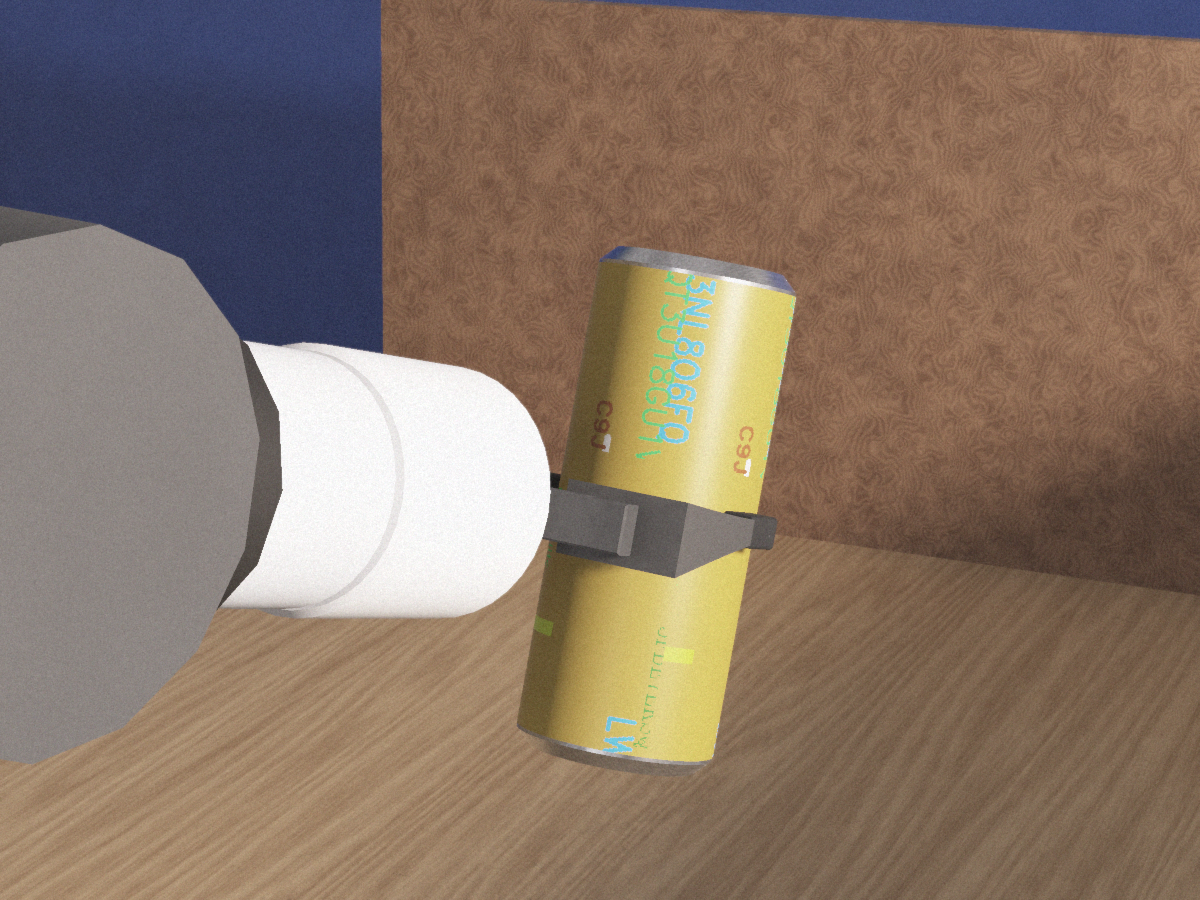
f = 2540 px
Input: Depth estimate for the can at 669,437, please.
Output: 0.649 m
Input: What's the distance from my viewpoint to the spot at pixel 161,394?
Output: 0.410 m
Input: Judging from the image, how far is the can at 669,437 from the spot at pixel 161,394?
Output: 0.255 m
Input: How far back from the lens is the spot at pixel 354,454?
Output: 0.502 m
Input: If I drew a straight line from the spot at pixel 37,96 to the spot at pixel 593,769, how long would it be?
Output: 2.577 m
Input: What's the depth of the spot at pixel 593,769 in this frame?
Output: 1.456 m
